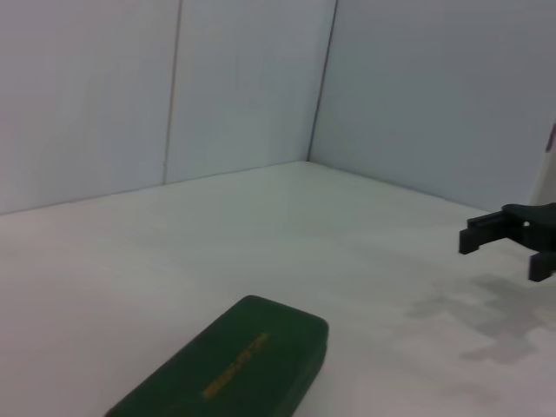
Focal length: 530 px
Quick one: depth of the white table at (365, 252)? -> 58.6 centimeters
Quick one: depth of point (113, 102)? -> 58.3 centimeters
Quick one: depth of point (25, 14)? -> 47.1 centimeters
